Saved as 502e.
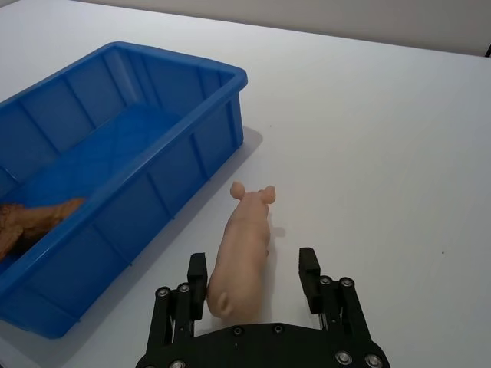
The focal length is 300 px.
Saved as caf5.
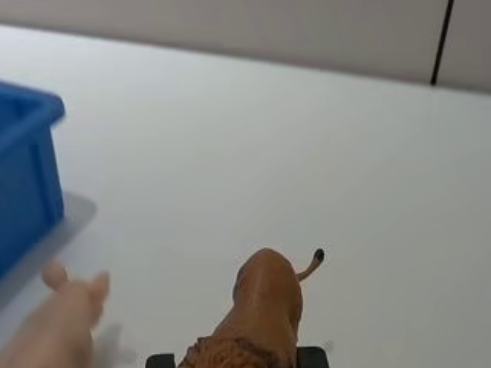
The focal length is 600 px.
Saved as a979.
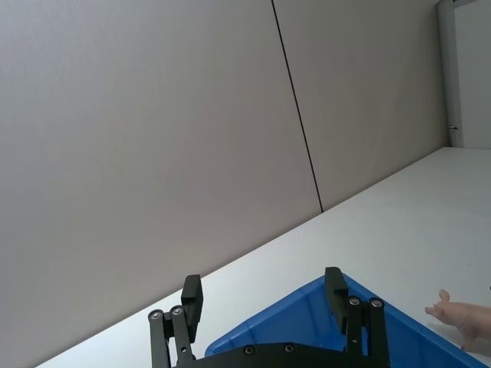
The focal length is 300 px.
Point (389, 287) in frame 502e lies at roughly 19.3 centimetres from the camera.
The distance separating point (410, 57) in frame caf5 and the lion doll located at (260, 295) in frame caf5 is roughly 36.8 centimetres.
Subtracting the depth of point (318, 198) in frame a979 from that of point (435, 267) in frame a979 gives -23.4 centimetres.
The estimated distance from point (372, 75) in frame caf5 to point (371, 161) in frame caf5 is 13.8 centimetres.
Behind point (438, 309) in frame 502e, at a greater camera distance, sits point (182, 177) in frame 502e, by 5.4 centimetres.
